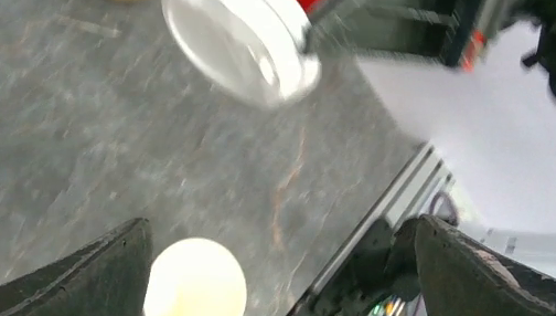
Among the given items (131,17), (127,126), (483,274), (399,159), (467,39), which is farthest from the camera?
(399,159)

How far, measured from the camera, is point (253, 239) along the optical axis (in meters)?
0.556

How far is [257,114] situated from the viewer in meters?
0.623

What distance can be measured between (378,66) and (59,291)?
0.745 m

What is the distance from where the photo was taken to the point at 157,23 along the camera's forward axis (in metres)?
0.574

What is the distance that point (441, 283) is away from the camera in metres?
0.122

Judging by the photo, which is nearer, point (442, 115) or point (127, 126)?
point (127, 126)

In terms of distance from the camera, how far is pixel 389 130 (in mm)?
783

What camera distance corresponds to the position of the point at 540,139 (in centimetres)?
72.1

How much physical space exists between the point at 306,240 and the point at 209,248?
23.0 centimetres

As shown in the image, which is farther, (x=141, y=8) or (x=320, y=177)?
(x=320, y=177)

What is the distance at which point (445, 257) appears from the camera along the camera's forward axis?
0.119 meters

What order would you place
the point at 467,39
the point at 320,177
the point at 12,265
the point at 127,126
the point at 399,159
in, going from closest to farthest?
the point at 467,39, the point at 12,265, the point at 127,126, the point at 320,177, the point at 399,159

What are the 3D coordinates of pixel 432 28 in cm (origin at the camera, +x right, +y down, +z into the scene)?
(8.0, -6.7, 24.5)

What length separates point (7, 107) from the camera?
44.3cm

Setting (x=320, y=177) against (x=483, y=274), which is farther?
(x=320, y=177)

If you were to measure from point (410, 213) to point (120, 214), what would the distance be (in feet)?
1.496

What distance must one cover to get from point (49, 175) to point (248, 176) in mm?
224

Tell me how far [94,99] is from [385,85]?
18.80 inches

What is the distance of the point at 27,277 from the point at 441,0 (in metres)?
0.221

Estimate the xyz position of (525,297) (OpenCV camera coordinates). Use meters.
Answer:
(0.044, 0.025, 0.083)

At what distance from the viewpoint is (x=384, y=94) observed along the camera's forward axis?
0.798 m

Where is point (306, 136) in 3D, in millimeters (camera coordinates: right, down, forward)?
(39, -30, 662)
